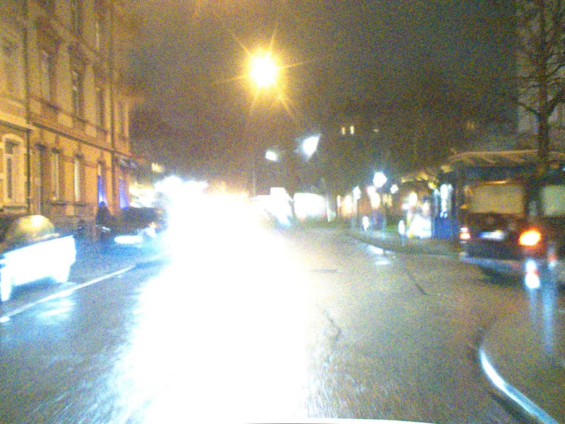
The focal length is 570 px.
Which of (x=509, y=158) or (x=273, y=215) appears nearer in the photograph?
(x=509, y=158)

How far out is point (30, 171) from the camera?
68.5ft

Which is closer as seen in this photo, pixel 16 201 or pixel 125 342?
pixel 125 342

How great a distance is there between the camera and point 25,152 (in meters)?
20.5

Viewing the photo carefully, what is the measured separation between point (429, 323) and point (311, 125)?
4050 centimetres

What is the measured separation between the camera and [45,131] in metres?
22.4

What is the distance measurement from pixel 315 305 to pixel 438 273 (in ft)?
14.4

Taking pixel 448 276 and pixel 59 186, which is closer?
pixel 448 276

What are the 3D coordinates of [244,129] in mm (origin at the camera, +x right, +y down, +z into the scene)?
(-3405, -7054, 50957)

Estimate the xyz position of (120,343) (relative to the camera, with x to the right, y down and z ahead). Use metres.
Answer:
(-1.90, 1.47, 6.74)

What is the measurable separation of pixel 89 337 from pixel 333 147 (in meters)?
41.3

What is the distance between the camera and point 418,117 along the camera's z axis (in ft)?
96.1

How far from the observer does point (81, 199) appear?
27.0 m

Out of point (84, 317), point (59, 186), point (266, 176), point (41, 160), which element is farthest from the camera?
point (266, 176)

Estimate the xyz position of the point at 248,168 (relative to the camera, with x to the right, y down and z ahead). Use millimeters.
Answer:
(-2786, -3394, 46697)

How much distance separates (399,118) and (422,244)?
12.7 meters

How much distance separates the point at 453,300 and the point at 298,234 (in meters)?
37.7

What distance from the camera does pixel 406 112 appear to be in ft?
104

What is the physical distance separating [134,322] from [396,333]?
344 centimetres

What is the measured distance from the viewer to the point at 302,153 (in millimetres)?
48144

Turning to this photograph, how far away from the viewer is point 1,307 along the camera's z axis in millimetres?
9376

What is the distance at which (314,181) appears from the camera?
1840 inches

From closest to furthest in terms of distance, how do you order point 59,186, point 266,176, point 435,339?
point 435,339 → point 59,186 → point 266,176
